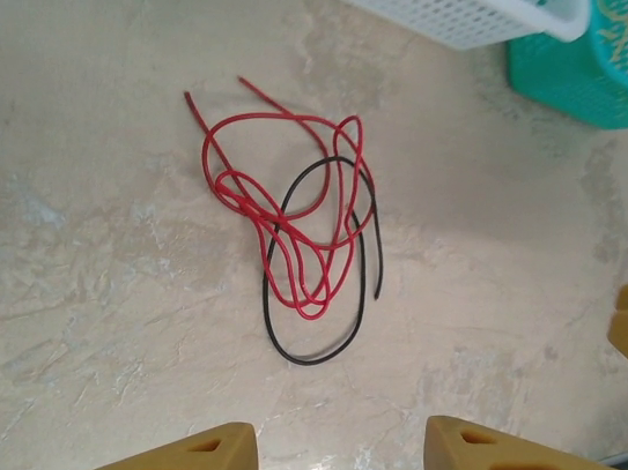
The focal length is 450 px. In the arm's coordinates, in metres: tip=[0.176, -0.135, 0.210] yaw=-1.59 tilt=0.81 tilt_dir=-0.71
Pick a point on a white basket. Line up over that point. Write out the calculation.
White basket: at (462, 23)
Where the gripper would land: (144, 372)
Offset right in the picture ≈ 0.212 m
Offset up in the picture ≈ 0.272 m
Picture right, in the arm's axes = (cos(yaw), sin(yaw)) = (cos(-1.59), sin(-1.59)) = (-0.019, -1.000)
Picture up, in the arm's axes = (-sin(yaw), cos(yaw)) = (1.000, -0.019)
Move = offset right × picture right + offset up × picture up = 0.212 × (-0.019, -1.000) + 0.272 × (1.000, -0.019) = (0.268, -0.217) m
Goal = tip + move = (0.176, -0.135) + (0.268, -0.217) = (0.444, -0.352) m
Distance to move = √(0.268² + (-0.217)²) = 0.345 m
Lined up before the move (within 0.02 m)? 0.345 ≥ 0.02, so no
